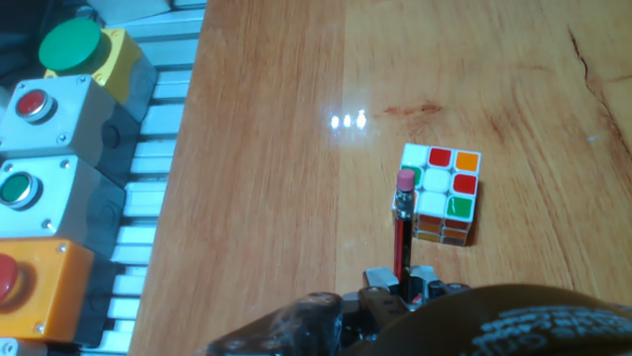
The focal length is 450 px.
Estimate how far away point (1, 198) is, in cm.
34.7
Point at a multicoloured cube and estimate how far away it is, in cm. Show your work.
Position in the image: (446, 167)
Opposite edges: (430, 240), (443, 147)
Span in pixels = √((443 - 430)² + (240 - 147)²) = 94 px
True span ≈ 7.4 cm
Distance = focal length · true span / span in pixels = 450 · 7.4 / 94 = 35.4 cm
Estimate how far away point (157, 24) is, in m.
0.53
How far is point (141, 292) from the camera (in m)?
0.38
